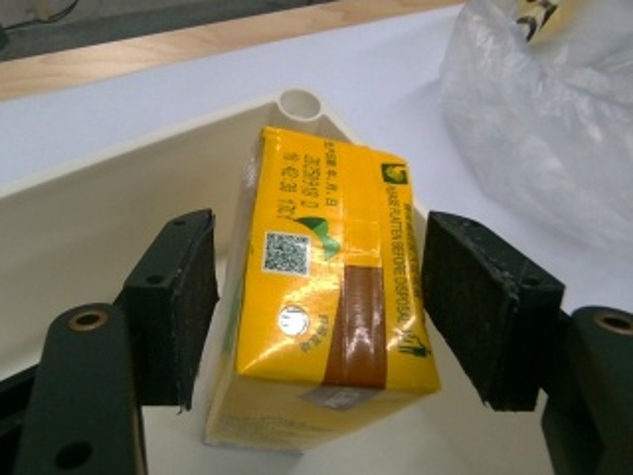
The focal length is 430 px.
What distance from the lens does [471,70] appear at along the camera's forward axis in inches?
10.19

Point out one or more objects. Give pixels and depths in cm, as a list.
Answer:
- bag (580,129): 20.7 cm
- carton (323,287): 8.9 cm

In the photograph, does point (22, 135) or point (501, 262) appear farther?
point (22, 135)

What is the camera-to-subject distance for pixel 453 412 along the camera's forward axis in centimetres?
17.3

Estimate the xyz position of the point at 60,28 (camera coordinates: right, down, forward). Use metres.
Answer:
(-0.768, -0.628, 1.215)

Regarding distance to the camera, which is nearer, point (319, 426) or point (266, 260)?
point (266, 260)

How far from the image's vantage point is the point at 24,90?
255mm

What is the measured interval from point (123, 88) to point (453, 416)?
24.8 cm

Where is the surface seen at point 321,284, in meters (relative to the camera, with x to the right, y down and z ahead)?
(0.001, 0.010, 0.089)

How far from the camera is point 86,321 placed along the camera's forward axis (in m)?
0.07

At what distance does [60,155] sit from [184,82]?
0.09m

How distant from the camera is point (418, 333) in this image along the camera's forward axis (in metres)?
0.09

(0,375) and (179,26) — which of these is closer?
(0,375)

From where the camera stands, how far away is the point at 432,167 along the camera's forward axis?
0.28 meters

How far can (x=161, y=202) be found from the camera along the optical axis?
0.15m

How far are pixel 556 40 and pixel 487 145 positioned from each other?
0.528 feet

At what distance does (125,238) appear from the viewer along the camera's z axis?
0.507ft

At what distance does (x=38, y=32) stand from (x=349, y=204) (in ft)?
4.88
